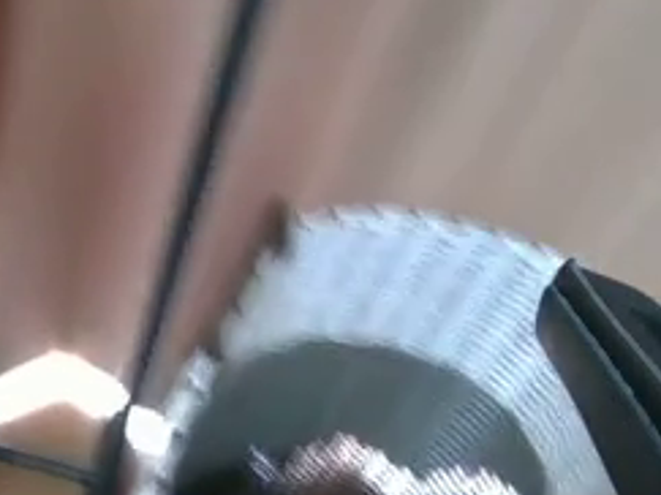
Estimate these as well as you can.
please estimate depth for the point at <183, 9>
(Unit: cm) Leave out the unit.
74.7
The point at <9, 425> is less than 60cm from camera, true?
no
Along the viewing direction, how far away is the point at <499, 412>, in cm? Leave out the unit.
80.8
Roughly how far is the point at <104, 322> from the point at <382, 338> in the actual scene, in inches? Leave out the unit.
13.7
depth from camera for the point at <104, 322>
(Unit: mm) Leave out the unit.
981
